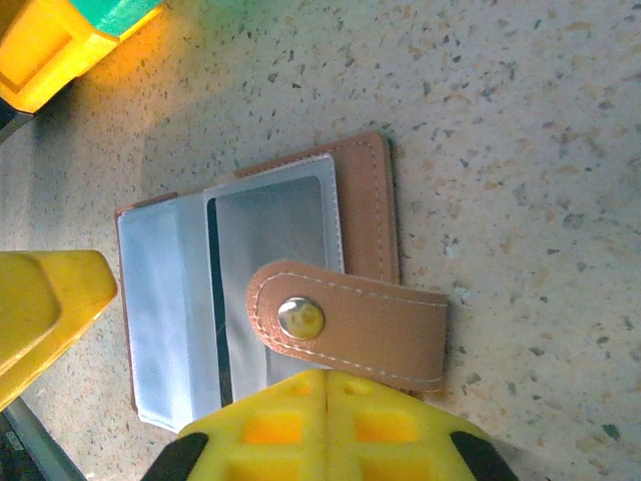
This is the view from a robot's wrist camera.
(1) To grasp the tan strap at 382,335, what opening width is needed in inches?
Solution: 0.8
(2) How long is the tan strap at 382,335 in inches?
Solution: 1.7
